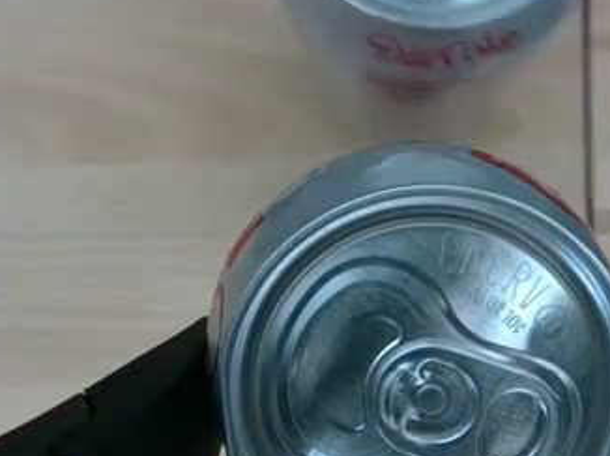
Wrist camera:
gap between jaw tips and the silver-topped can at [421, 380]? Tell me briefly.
The separation between the fingertips and the silver-topped can at [421, 380] measures 2.9 cm.
